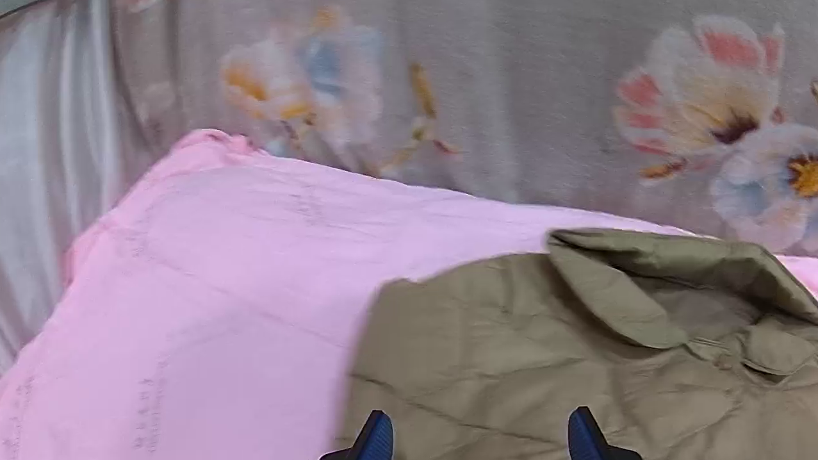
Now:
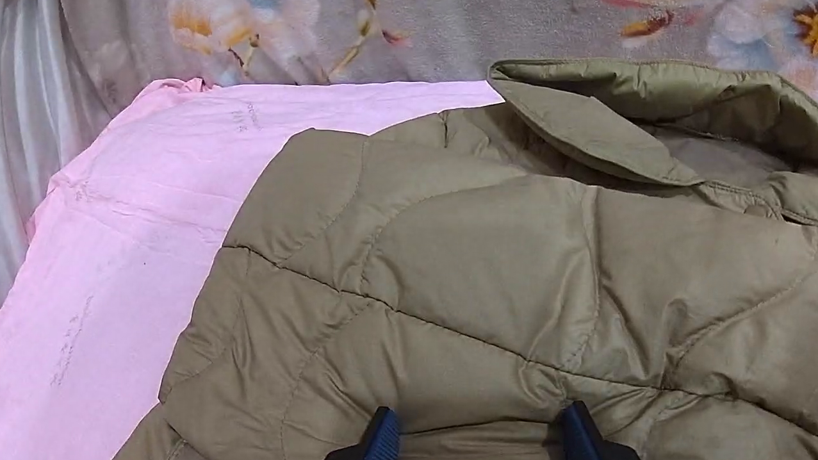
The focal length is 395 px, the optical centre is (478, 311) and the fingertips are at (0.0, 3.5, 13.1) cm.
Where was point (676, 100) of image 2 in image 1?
[680, 269]
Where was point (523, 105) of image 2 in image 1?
[570, 278]
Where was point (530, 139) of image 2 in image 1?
[570, 298]
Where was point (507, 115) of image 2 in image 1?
[552, 269]
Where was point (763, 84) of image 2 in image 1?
[748, 256]
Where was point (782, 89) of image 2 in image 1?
[762, 260]
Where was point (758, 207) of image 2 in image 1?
[724, 357]
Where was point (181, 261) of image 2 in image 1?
[275, 355]
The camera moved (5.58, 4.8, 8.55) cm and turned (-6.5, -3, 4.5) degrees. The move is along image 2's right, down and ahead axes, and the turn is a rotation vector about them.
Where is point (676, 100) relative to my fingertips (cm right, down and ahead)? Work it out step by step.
In image 1: (680, 269)
Lens distortion: too large to triangulate
Depth ≈ 19.6 cm
Right of the camera ≈ 12.2 cm
Down from the camera ≈ -13.0 cm
From the fingertips = (right, down, depth) - fingertips = (12.2, -13.0, 19.6) - (0.0, 3.5, 13.1) = (12.2, -16.5, 6.5) cm
Is that point where the fingertips would close? no
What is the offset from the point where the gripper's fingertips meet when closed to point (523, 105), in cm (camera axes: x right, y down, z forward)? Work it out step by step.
In image 1: (570, 278)
Lens distortion: too large to triangulate
Depth ≈ 18.8 cm
Right of the camera ≈ 2.4 cm
Down from the camera ≈ -10.9 cm
From the fingertips = (right, down, depth) - fingertips = (2.4, -10.9, 18.8) - (0.0, 3.5, 13.1) = (2.4, -14.4, 5.7) cm
Is that point where the fingertips would close? no
